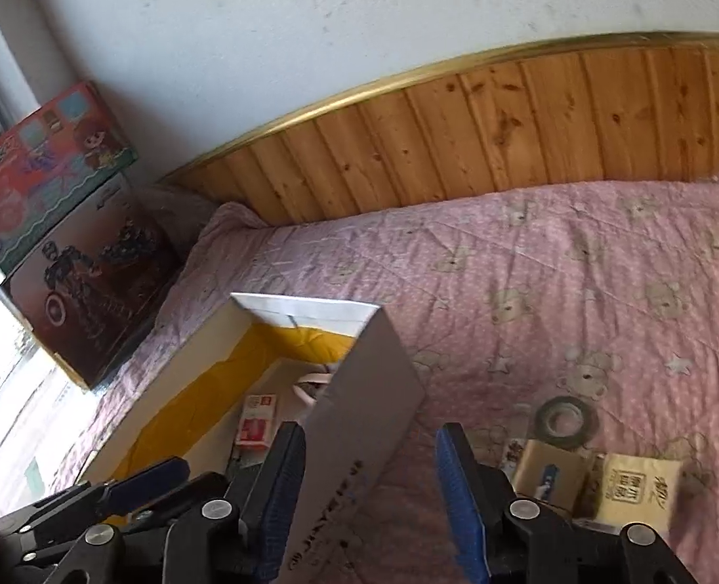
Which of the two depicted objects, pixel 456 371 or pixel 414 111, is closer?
pixel 456 371

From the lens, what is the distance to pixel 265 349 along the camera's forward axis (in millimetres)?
493

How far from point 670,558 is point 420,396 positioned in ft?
1.07

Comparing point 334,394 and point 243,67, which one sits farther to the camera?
point 243,67

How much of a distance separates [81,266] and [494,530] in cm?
98.3

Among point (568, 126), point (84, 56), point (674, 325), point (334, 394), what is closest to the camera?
point (334, 394)

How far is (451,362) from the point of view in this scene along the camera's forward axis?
397 millimetres

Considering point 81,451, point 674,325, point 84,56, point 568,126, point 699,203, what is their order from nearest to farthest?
1. point 674,325
2. point 699,203
3. point 568,126
4. point 81,451
5. point 84,56

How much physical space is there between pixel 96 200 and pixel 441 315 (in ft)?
2.81

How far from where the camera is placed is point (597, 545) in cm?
6.1

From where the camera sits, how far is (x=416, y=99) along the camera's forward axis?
0.57 m

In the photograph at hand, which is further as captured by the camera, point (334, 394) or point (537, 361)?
point (537, 361)

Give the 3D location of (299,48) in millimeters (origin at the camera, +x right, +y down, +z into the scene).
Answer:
(-102, -414, 590)

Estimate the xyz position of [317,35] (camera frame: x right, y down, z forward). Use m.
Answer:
(-0.069, -0.420, 0.561)

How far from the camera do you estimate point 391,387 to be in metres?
0.33

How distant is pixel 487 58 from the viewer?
0.48 m

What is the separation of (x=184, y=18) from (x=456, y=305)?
737mm

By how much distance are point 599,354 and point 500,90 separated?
1.296 ft

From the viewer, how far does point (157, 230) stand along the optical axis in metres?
0.97

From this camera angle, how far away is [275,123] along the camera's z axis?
0.71 metres

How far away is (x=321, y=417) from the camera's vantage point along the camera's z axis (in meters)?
0.27

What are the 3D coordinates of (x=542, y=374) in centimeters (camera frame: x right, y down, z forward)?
(16.7, 7.3, 33.8)

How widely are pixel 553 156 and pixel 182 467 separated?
602 mm
